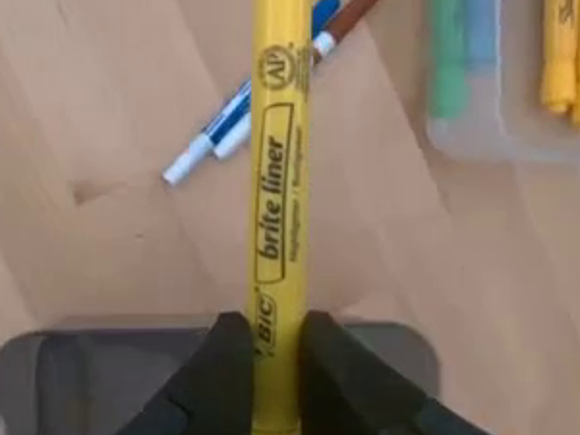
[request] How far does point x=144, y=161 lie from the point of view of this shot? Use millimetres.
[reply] Estimated at 322 mm.
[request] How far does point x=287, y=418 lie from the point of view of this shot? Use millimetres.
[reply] 95 mm, roughly.
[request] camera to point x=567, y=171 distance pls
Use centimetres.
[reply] The depth is 37.6 cm.
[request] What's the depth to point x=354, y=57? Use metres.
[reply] About 0.353 m.
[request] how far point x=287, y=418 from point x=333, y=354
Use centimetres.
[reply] Estimated: 1.4 cm.
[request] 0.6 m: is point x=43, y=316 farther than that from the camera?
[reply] No.
